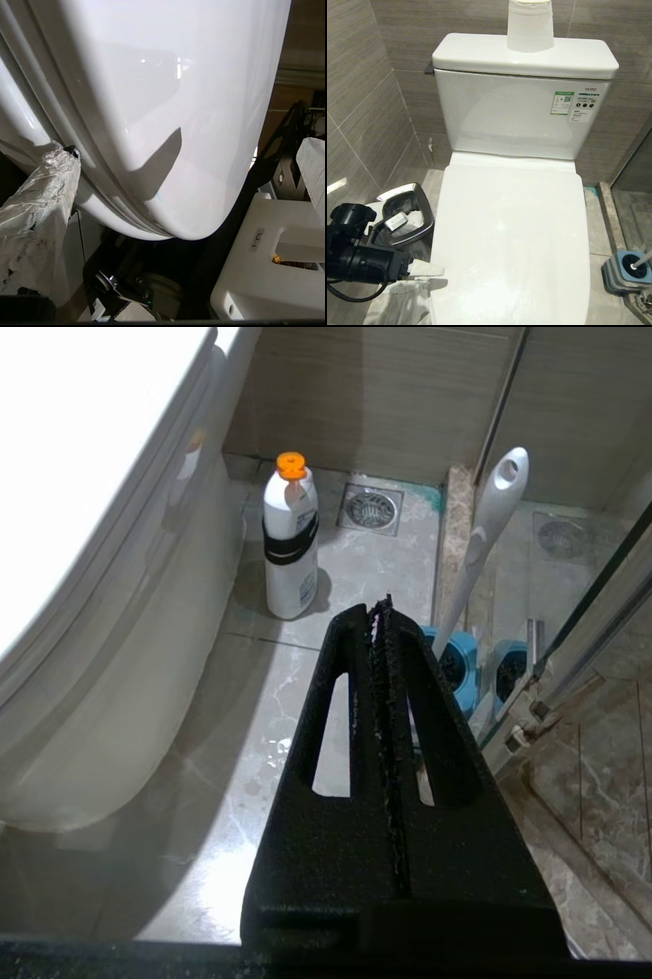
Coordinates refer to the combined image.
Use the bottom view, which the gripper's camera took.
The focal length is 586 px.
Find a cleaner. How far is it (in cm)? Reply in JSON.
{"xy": [290, 540], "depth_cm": 70.3}
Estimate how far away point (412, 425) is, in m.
0.899
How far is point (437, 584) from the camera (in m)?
0.875
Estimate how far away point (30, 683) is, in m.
0.357
